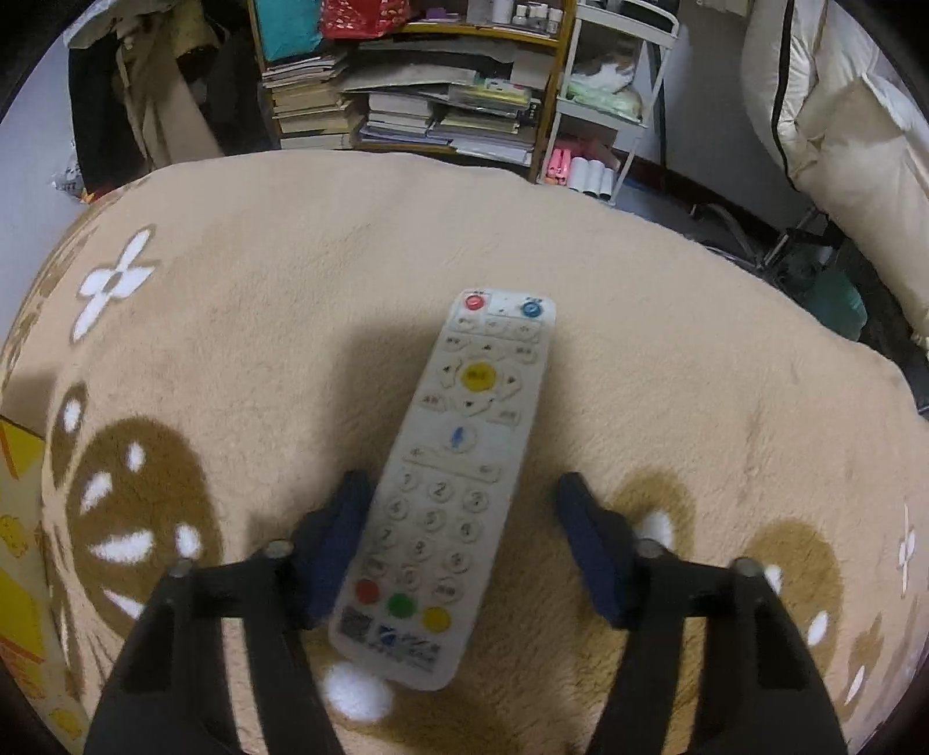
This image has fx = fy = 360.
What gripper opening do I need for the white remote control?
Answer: about 0.039 m
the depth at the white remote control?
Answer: about 0.087 m
